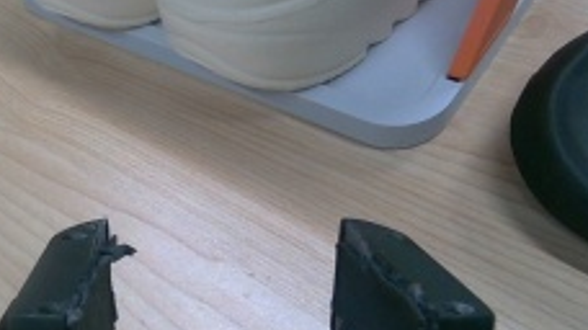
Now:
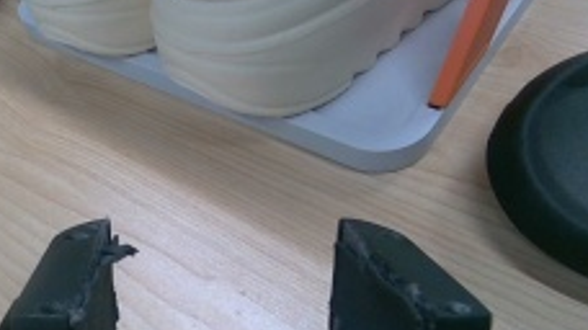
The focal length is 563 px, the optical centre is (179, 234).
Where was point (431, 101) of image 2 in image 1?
[451, 73]
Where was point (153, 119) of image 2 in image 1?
[157, 95]
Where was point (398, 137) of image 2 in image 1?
[415, 111]
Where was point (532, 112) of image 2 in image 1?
[560, 83]
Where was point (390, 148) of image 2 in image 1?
[407, 122]
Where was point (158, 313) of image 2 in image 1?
[163, 296]
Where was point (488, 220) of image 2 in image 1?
[511, 198]
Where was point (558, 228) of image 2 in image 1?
out of view
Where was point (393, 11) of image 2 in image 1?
out of view
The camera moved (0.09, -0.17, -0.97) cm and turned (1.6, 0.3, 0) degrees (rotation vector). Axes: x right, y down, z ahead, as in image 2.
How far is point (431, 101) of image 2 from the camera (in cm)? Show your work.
Match in image 1: (451, 73)
Lens distortion: small
Without the rotation = (451, 73) rotated by (-1.6, -0.3, 0) degrees = (445, 90)
Parallax in x = 445 − 431 = 14 px
Pixels from centre = 445 − 179 = 266 px
Depth = (focal length × move right − pixels from centre × move ahead) / parallax = (563 × 0.09 − 266 × (-0.97)) / 14 = (50.67 − (-258.02)) / 14 = 308.69 / 14 = 22.0 cm
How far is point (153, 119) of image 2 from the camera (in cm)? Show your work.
Match in image 1: (157, 95)
Lens distortion: small
Without the rotation = (157, 95) rotated by (-1.6, -0.3, 0) degrees = (154, 112)
Parallax in y = 112 − 119 = -7 px, too small to triangulate
Estimated depth ≈ 26.4 cm
